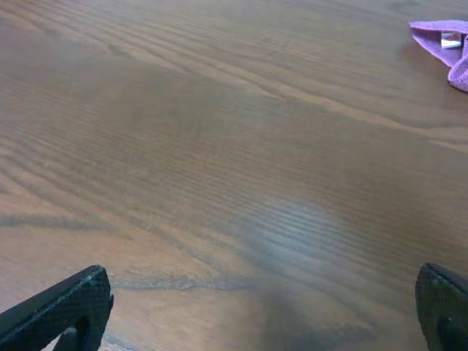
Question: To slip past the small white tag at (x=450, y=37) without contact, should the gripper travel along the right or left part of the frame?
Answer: left

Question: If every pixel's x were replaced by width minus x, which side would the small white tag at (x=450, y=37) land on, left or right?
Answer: left

